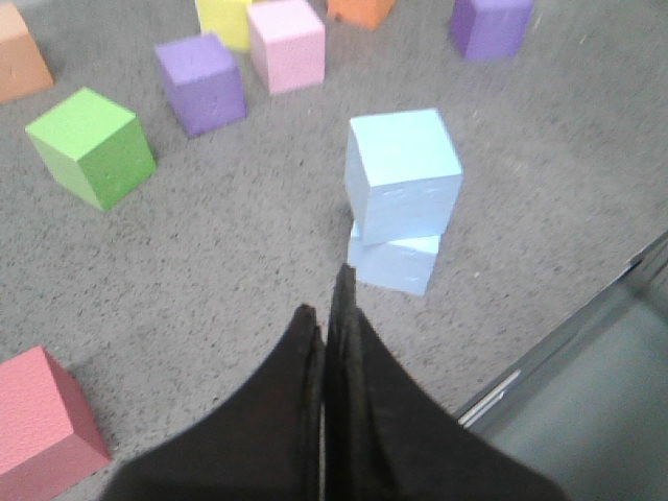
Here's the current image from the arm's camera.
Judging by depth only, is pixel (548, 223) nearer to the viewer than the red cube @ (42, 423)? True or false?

False.

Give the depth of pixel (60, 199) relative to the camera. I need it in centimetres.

43.7

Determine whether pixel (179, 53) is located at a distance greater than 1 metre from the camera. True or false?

False.

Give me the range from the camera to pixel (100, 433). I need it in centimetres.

32.4

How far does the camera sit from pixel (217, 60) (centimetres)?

46.1

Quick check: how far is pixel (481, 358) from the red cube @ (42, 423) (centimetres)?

27.1

